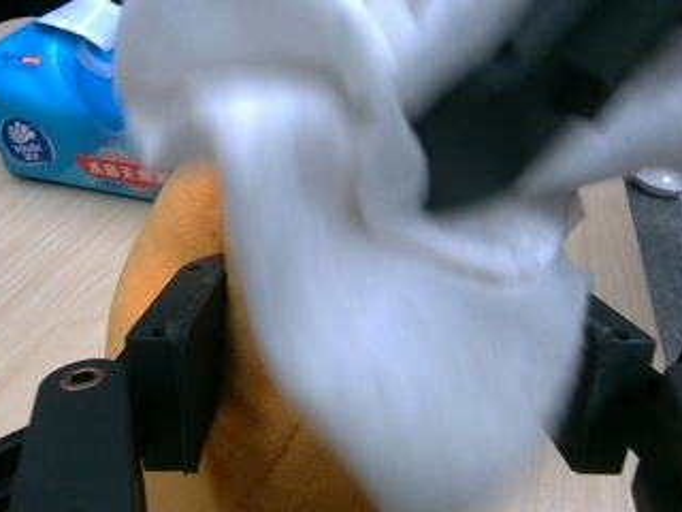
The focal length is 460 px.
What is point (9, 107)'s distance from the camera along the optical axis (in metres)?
0.236

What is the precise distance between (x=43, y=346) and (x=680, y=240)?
59.12 inches

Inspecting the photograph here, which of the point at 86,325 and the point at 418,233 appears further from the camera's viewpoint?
the point at 86,325

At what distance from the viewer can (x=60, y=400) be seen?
6.0 centimetres

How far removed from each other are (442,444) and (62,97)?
247mm

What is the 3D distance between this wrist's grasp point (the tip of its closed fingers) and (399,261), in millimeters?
38

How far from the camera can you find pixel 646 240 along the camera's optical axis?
126.8 cm

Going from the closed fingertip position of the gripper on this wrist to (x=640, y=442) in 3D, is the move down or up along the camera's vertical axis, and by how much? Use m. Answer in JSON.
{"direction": "down", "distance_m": 0.021}

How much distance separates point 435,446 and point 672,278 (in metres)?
1.354

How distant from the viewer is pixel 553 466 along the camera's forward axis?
167mm

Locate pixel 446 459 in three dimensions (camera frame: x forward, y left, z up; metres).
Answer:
(0.078, -0.018, -0.034)

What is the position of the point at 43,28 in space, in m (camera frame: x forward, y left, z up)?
(0.252, 0.167, 0.128)

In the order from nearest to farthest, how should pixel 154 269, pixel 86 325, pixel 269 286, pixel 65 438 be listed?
pixel 65 438 → pixel 269 286 → pixel 154 269 → pixel 86 325

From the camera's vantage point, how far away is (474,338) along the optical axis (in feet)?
0.258

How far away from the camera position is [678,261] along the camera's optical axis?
1208 mm

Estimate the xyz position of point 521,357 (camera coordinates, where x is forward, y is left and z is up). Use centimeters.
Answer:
(8.1, -3.1, -1.8)

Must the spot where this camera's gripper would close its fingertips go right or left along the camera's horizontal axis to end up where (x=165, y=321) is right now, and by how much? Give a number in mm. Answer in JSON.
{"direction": "left", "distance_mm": 33}

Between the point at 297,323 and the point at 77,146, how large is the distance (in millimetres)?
220

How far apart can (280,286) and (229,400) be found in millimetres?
25

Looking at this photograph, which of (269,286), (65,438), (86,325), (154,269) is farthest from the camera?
(86,325)

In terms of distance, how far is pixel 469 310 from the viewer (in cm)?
7.8

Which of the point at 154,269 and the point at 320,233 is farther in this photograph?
the point at 154,269

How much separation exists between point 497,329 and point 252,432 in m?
0.046

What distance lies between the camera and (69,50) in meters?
0.244

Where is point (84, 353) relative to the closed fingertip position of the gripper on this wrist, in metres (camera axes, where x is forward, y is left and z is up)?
(0.077, 0.114, -0.033)

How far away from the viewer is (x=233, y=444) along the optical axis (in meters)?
0.083

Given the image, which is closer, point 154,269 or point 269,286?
point 269,286
